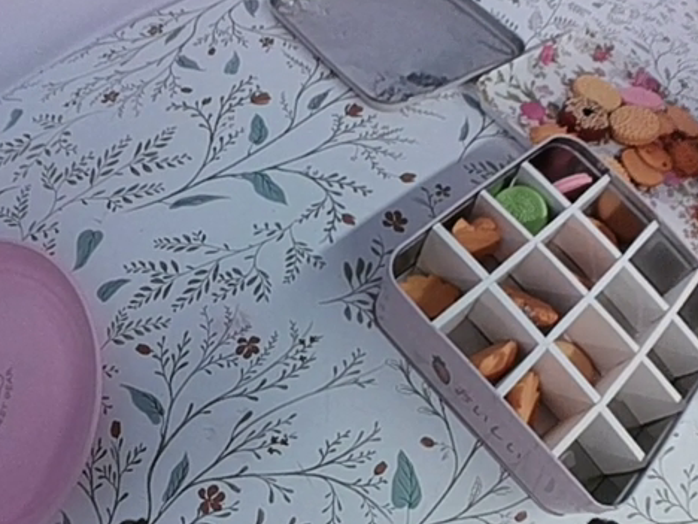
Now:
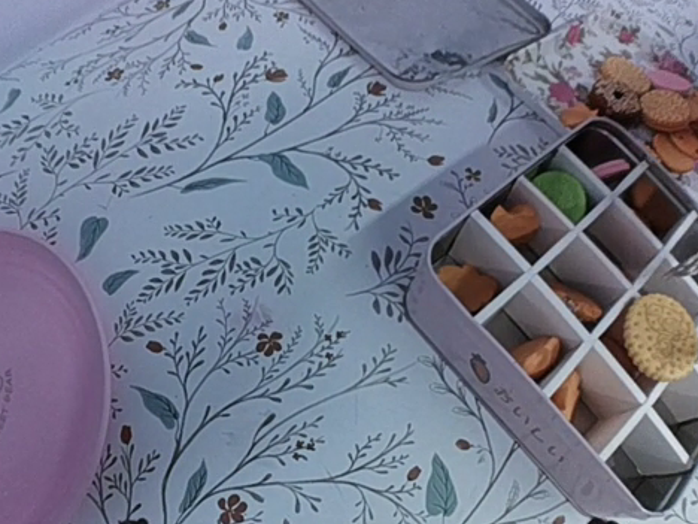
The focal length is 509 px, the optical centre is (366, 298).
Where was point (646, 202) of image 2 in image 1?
[611, 214]
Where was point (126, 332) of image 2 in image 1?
[117, 335]
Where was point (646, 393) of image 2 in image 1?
[601, 393]
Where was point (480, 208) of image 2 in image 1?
[442, 221]
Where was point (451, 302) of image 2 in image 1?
[412, 308]
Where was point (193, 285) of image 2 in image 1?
[179, 293]
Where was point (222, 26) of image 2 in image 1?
[211, 51]
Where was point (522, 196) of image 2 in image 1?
[484, 209]
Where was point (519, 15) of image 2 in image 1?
[495, 37]
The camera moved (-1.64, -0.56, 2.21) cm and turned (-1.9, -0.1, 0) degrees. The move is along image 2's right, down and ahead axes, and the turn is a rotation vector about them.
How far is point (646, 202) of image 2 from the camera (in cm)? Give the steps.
Match in image 1: (611, 214)
Lens distortion: too large to triangulate
Depth ≈ 30.5 cm
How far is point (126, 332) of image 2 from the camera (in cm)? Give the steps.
Match in image 1: (117, 335)
Lens distortion: too large to triangulate
Depth ≈ 26.2 cm
